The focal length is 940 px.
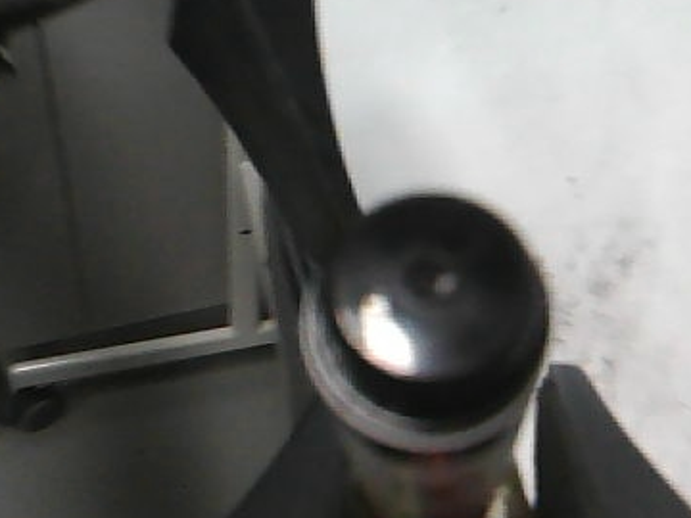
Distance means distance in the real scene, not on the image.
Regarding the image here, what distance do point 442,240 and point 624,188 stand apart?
0.22 metres

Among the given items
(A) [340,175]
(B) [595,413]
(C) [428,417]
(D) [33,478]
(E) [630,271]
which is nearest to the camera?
(C) [428,417]

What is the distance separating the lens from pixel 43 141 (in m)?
1.02

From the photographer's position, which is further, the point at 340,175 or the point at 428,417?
the point at 340,175

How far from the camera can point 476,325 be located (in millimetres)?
69

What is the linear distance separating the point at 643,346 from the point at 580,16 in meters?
0.12

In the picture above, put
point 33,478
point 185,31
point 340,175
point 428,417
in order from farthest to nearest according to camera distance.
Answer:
1. point 33,478
2. point 185,31
3. point 340,175
4. point 428,417

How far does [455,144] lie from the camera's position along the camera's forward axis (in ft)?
1.10

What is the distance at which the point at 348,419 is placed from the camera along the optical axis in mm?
76

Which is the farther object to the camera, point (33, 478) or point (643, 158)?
point (33, 478)

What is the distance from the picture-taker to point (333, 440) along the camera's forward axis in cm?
9.7

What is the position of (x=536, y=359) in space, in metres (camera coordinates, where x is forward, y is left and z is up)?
(0.071, -0.014, -0.008)

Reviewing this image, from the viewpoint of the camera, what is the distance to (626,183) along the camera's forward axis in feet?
0.90

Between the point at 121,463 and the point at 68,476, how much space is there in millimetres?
63

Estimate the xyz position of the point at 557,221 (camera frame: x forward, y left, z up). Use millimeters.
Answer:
(288, -66, 11)

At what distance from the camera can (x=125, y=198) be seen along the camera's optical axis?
110.9 cm

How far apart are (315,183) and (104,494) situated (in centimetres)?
113.0

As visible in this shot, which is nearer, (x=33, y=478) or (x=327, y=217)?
(x=327, y=217)

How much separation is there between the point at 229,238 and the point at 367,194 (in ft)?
2.81

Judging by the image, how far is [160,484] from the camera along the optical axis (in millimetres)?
1228

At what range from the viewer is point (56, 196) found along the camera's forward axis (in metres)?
1.08

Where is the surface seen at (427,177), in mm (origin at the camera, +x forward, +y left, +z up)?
(340, -30, 30)

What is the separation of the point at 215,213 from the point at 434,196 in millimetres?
1108
